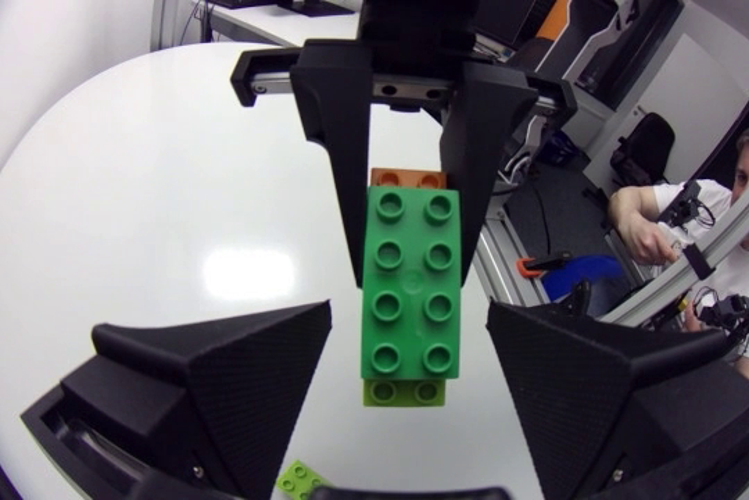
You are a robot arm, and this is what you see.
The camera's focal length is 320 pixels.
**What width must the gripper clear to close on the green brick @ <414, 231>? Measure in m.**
0.032

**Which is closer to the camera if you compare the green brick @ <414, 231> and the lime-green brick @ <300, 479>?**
green brick

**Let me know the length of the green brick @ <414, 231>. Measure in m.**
0.065

